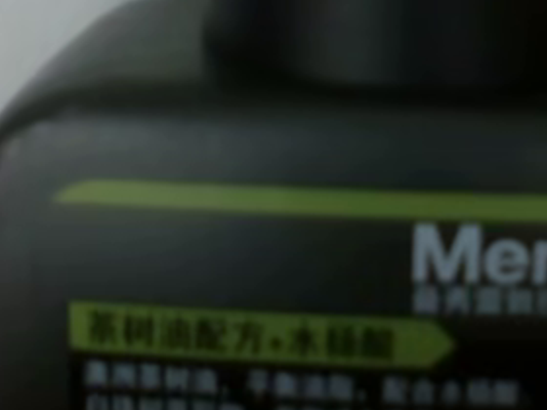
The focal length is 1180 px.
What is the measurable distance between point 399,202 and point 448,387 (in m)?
0.012

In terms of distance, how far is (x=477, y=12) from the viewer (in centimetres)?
6.8

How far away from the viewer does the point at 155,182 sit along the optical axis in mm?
69

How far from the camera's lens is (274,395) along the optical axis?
7.2 cm

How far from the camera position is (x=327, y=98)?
0.223ft

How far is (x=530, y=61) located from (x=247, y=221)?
20 millimetres

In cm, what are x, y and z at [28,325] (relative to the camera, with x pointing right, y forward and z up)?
(-1.5, 7.3, -0.7)

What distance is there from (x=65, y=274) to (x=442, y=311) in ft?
0.073

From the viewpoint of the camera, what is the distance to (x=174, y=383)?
0.073m

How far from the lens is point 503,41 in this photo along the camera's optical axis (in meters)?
0.069

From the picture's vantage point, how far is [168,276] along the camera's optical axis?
7.1 centimetres

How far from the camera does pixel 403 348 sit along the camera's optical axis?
7.1 cm

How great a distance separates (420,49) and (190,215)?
0.054 feet

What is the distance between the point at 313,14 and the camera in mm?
70

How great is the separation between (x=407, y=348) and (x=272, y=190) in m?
0.012

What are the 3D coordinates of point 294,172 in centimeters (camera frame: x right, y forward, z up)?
(0.1, 6.8, 0.2)

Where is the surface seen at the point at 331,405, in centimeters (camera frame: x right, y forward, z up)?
(0.3, 7.2, -1.2)

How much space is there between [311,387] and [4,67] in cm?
4.9
